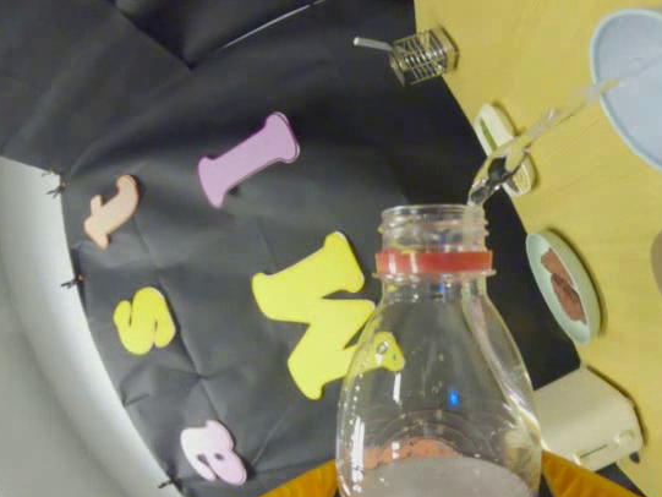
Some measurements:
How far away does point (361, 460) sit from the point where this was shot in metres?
~0.089 meters
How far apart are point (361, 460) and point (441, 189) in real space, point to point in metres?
~0.787 meters
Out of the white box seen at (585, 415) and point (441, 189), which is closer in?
the white box seen at (585, 415)
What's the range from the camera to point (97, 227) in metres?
~1.195 meters
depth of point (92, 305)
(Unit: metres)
~1.215 meters
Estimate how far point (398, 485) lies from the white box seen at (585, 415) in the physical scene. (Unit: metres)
~0.530 meters
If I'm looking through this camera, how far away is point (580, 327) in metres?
~0.539 meters
